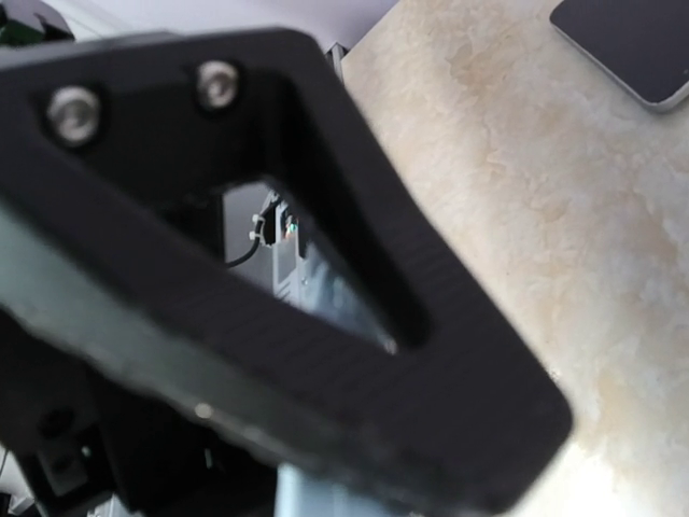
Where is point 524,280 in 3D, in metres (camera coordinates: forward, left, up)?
(0.308, -0.107, -0.013)

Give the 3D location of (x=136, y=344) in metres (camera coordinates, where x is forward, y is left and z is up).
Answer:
(0.048, 0.019, -0.008)

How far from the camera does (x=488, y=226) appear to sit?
348 mm

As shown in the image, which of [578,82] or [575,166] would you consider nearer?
[575,166]

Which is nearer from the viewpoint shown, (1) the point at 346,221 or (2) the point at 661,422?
(1) the point at 346,221

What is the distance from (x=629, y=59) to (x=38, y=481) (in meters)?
0.35

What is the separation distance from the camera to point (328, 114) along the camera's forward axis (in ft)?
0.23

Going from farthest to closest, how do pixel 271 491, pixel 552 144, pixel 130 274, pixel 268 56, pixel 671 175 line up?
pixel 552 144
pixel 671 175
pixel 271 491
pixel 268 56
pixel 130 274

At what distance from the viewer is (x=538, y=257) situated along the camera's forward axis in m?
0.31

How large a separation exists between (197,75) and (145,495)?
10.6 centimetres

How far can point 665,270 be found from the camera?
0.795 feet

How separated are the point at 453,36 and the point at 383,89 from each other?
9.0cm

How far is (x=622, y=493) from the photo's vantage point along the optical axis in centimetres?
21.6

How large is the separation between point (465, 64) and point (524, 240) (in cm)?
19.4

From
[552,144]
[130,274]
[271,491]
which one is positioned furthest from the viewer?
[552,144]

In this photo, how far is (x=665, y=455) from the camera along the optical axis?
208mm

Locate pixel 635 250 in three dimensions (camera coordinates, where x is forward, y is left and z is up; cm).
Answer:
(25.9, -15.1, 0.4)

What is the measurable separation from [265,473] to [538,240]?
0.751 feet

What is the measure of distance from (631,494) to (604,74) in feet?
0.81

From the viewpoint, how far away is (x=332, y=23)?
659mm

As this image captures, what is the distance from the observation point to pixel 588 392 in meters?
0.25

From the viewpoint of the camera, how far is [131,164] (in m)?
0.07

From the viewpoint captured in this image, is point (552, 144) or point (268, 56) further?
point (552, 144)
